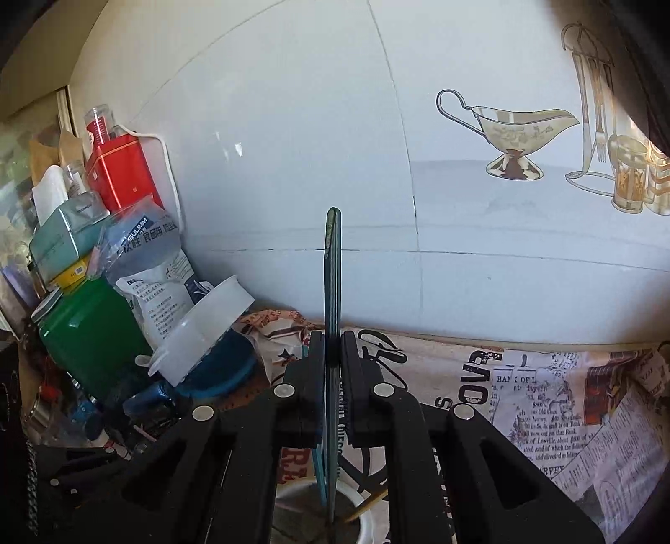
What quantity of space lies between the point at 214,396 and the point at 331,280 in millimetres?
328

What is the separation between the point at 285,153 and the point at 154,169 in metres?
0.277

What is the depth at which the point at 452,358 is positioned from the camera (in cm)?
27.2

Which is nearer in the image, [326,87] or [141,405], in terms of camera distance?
[326,87]

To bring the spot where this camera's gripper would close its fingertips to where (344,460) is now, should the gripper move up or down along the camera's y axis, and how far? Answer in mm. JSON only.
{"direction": "down", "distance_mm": 178}

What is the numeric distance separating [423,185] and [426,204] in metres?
0.018

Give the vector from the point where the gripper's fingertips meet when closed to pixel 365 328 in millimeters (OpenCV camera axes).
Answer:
(48, 31, 200)

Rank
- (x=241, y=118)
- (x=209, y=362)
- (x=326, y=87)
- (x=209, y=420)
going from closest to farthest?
(x=209, y=420)
(x=326, y=87)
(x=241, y=118)
(x=209, y=362)

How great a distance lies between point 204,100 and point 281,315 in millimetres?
316

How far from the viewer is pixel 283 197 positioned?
0.935ft

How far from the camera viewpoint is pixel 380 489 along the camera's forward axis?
20.4 centimetres

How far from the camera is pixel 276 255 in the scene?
347mm

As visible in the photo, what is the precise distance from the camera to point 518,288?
222mm

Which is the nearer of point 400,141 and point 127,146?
point 400,141

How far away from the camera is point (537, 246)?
0.618ft

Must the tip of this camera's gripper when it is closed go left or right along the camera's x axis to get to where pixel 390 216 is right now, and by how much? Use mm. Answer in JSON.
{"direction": "right", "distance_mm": 61}

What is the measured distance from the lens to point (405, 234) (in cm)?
25.1

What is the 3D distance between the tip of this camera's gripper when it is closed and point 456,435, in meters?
0.082

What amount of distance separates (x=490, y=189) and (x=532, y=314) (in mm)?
157

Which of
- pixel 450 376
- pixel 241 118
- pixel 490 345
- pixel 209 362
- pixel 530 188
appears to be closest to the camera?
pixel 530 188

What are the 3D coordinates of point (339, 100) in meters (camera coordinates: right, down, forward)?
(0.011, -0.158, 0.194)

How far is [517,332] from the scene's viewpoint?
0.248 meters

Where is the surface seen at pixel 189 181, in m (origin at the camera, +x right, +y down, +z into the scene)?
(-0.207, -0.142, 0.330)

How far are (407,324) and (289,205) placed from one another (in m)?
0.208

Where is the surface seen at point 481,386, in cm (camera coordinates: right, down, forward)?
(20.1, 14.3, 27.1)

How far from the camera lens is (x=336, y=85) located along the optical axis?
185mm

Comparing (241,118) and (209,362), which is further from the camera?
(209,362)
